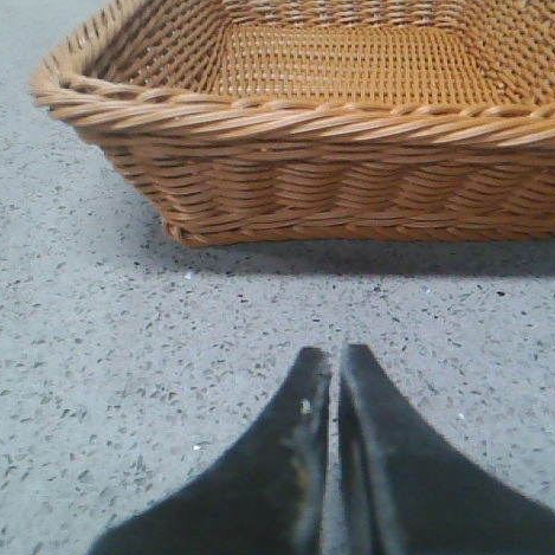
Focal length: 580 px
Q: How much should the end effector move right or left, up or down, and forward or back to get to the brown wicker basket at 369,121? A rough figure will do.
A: 1 cm to the right, 5 cm up and 7 cm forward
